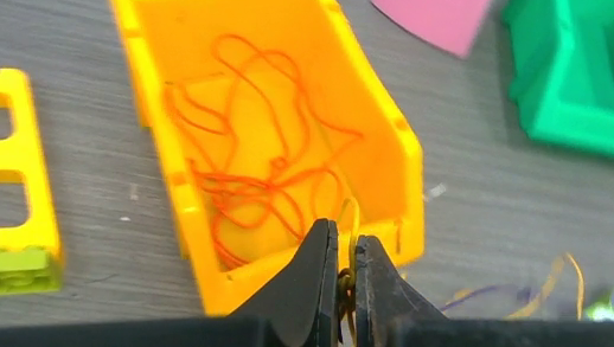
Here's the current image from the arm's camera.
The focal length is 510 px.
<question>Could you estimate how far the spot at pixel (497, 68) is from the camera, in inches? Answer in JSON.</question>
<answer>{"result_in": 16.3}</answer>
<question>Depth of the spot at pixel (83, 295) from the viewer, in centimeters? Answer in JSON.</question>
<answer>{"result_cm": 27.2}</answer>
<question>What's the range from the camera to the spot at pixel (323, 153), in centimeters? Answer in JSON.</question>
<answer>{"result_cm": 33.6}</answer>
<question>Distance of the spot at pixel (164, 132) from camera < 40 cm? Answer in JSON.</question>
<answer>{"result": true}</answer>
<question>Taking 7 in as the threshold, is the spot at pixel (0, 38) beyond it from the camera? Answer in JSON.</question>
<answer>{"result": true}</answer>
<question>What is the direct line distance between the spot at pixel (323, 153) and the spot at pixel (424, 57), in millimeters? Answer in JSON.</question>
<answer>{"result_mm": 135}</answer>
